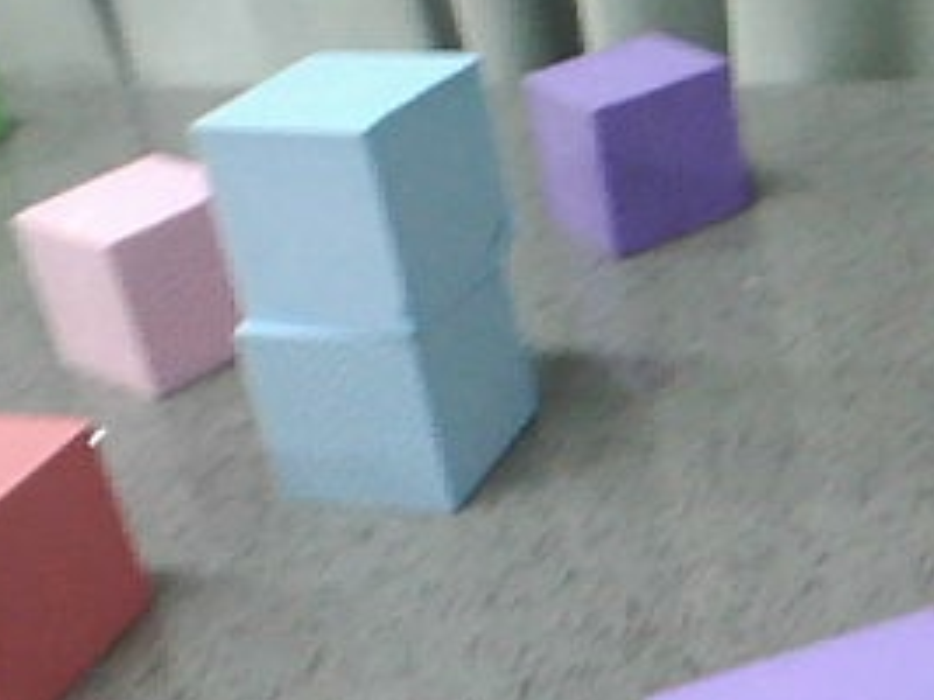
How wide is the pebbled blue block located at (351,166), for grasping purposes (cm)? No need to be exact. I'd say 8cm.
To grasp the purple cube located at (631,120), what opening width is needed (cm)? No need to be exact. I'd estimate 8cm.
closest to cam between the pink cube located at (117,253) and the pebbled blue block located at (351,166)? The nearer one is the pebbled blue block.
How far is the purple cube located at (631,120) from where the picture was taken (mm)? Approximately 629mm.
